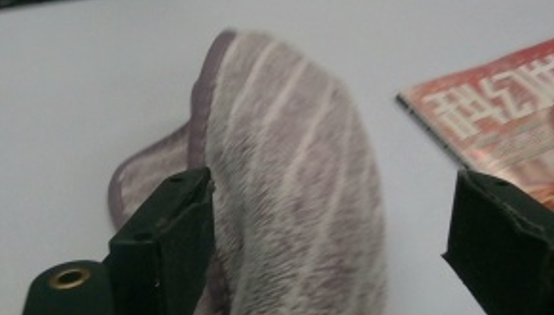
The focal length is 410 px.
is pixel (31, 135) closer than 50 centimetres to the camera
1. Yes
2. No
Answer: 1
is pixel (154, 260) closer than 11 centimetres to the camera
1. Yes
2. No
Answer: 1
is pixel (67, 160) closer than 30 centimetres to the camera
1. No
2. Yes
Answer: 2
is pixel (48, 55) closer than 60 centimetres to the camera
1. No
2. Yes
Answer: 2
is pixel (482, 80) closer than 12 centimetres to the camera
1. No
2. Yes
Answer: 1
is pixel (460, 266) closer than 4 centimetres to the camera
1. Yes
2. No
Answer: 2
